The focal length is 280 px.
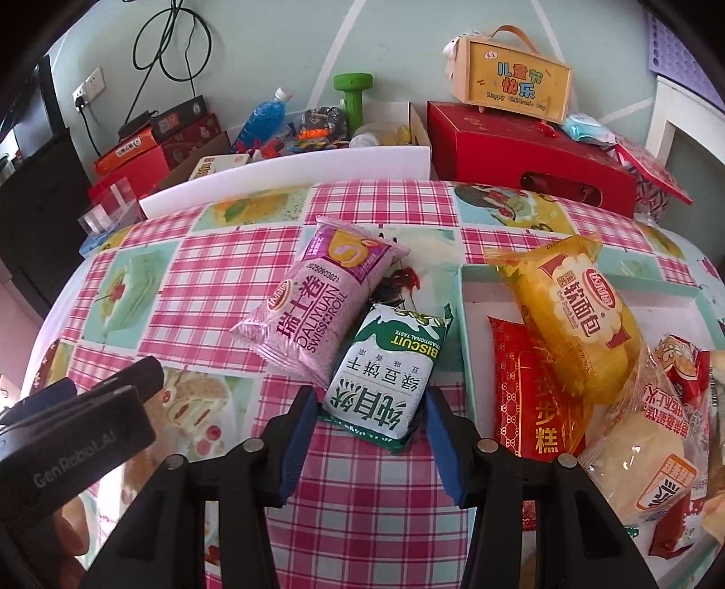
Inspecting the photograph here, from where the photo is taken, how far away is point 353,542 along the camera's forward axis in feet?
0.32

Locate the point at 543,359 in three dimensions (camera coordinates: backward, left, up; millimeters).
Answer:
(-123, -91, -21)

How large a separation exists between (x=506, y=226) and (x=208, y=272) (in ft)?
0.81

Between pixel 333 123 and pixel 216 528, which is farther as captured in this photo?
pixel 333 123

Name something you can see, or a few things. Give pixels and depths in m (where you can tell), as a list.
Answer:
- green biscuit packet [389,379]: 0.118 m
- box [471,317]

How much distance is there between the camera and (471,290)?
0.514ft

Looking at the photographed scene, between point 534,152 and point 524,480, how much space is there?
370 millimetres

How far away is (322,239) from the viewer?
6.06 inches

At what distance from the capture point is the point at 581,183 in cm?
27.2

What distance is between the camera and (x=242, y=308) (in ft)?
0.59

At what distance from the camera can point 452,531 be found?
0.317 ft

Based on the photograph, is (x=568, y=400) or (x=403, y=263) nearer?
(x=568, y=400)

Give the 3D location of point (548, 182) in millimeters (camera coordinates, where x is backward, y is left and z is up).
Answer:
(-282, -241, 183)

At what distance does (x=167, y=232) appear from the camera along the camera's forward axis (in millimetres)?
228

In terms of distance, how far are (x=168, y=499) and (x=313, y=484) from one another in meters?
0.08

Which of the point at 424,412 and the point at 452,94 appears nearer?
the point at 424,412

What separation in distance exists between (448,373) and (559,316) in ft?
0.22

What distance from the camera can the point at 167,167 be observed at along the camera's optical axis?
1.120 ft
